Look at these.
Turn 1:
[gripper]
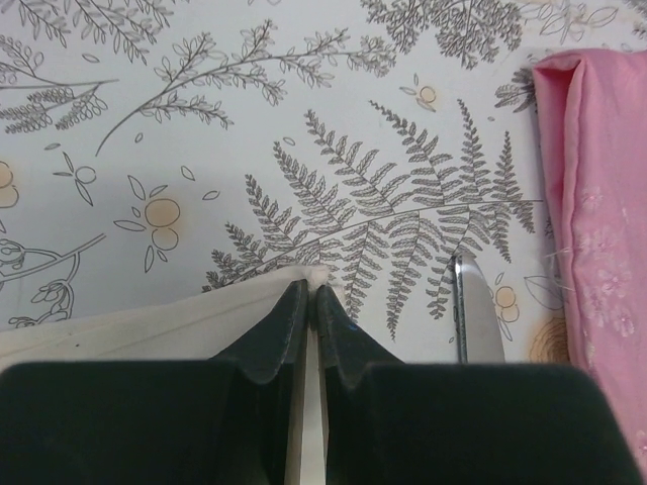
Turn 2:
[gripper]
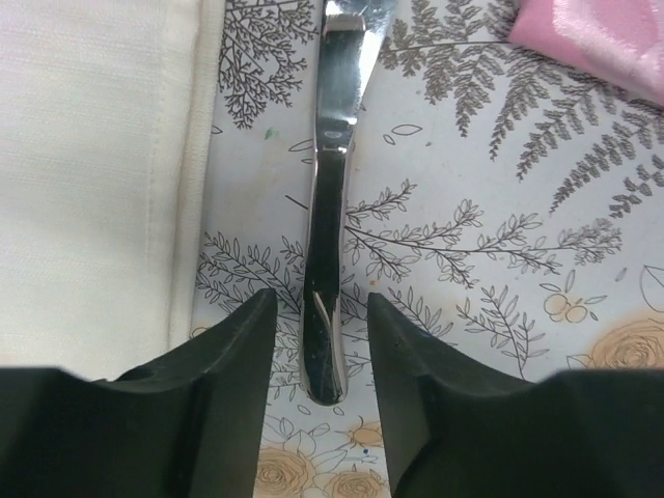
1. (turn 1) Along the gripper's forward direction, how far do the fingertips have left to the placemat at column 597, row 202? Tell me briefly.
43 mm in the pointing direction.
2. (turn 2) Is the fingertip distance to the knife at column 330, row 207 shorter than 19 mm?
No.
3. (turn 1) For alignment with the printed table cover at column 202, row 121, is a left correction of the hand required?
Yes.
